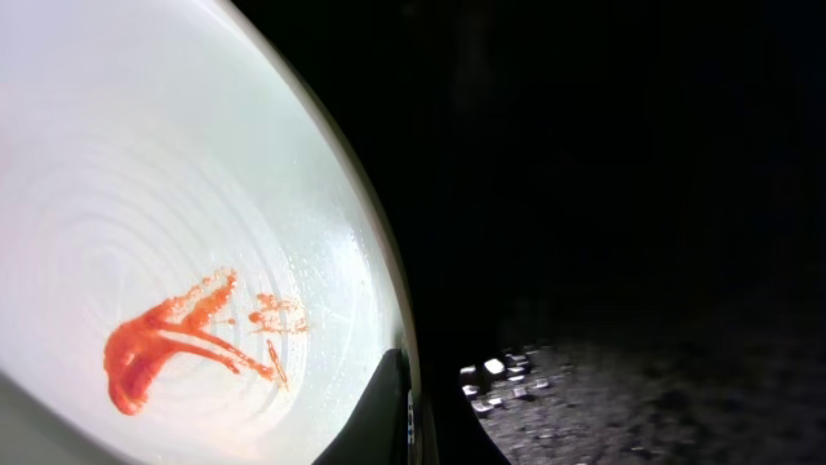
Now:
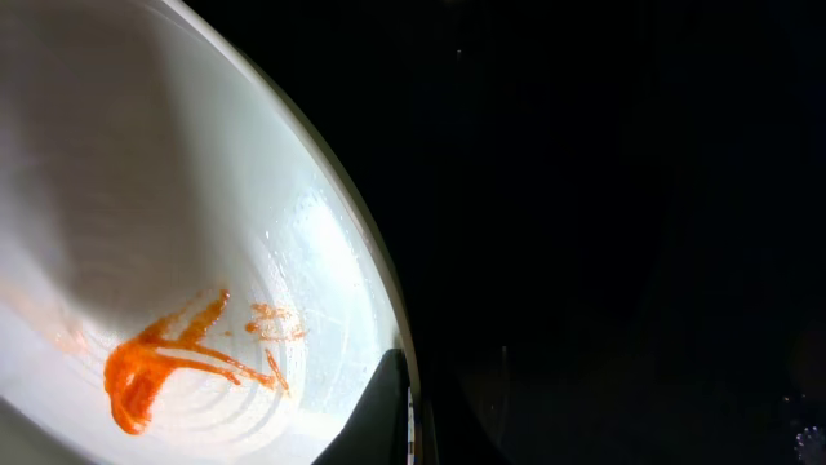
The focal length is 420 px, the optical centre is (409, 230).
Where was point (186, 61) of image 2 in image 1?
out of view
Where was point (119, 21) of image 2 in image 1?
out of view
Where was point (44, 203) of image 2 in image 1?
out of view
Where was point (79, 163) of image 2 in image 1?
out of view
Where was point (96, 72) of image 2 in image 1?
out of view
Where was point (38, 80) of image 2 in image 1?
out of view
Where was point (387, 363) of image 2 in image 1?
on the gripper
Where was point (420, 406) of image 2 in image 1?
on the gripper
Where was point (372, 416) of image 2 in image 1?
on the gripper
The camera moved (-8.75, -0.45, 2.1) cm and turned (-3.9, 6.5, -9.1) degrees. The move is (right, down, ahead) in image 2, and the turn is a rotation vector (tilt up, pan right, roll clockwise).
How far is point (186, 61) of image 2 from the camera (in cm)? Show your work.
Same point in image 1: out of view, so can't triangulate
Depth ≈ 8.3 cm
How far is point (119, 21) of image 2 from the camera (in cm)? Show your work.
Same point in image 1: out of view, so can't triangulate
Depth ≈ 8.3 cm
